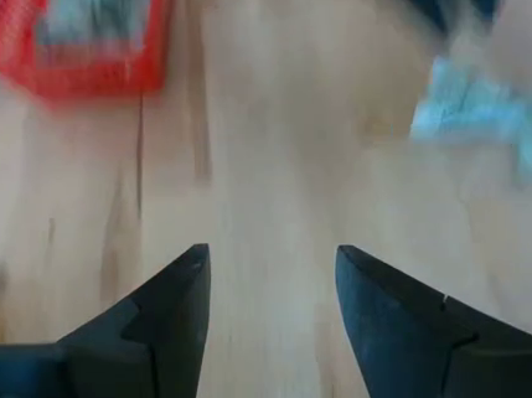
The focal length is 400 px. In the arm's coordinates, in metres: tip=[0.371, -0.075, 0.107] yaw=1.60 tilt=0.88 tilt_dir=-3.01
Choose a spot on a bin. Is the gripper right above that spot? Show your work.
Bin: pixel (79, 27)
Spot straight below the gripper: (284, 332)
Gap right in the picture ~ -0.117 m
Gap up in the picture ~ 0.177 m
Picture right, in the arm's axes = (cos(yaw), sin(yaw)) = (cos(1.60), sin(1.60)) = (-0.029, 1.000)
Picture up, in the arm's axes = (-sin(yaw), cos(yaw)) = (-1.000, -0.029)
Move = gap right * picture right + gap up * picture up = -0.117 * (-0.029, 1.000) + 0.177 * (-1.000, -0.029) = (-0.174, -0.122) m
New position = tip + move = (0.371, -0.075) + (-0.174, -0.122) = (0.197, -0.197) m
Length of the move = sqrt((-0.174)**2 + (-0.122)**2) = 0.213 m
Lined up (within 0.02 m)? 0.213 >= 0.02, so no
